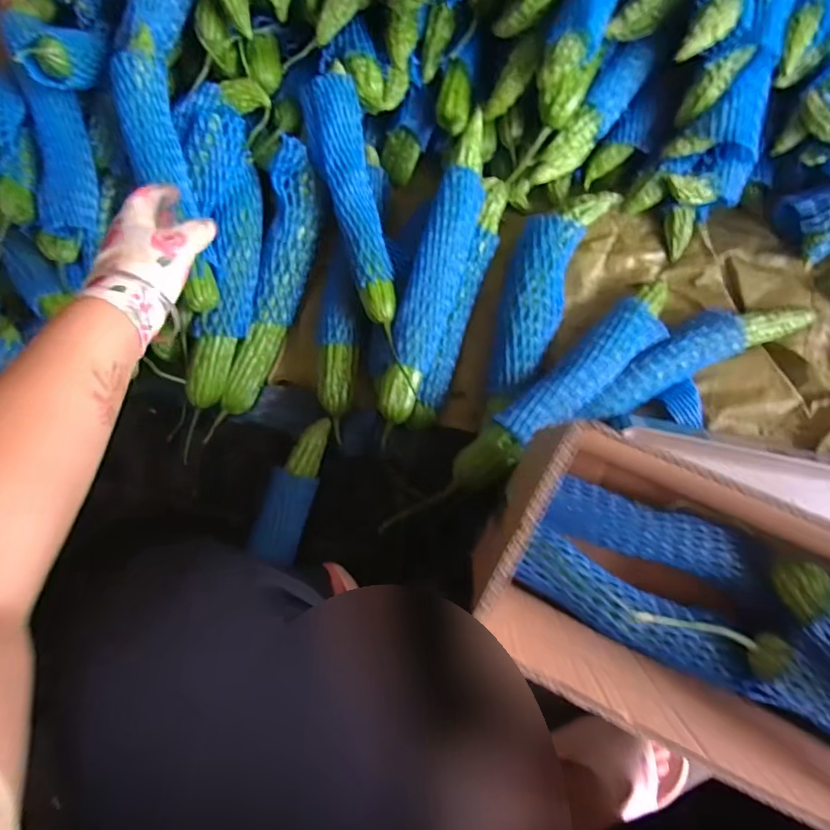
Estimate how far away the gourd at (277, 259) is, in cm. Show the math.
Edge pixels: (301, 142), (244, 412)
Physical span: about 35.8 cm
Span in pixels = sqrt((301 - 244)^2 + (412 - 142)^2) = 276 px
Focal length: about 490 px
Distance = focal length * physical span / span in pixels = 490 * 35.8 / 276 = 63.6 cm
